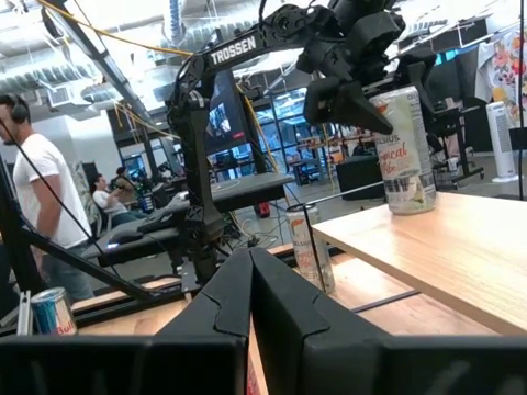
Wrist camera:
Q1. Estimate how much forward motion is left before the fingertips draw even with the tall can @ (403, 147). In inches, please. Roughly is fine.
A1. about 13 inches

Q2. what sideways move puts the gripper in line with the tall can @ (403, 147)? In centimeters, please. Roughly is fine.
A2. right: 21 centimeters

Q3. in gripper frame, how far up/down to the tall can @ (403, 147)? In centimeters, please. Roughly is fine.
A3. down: 4 centimeters

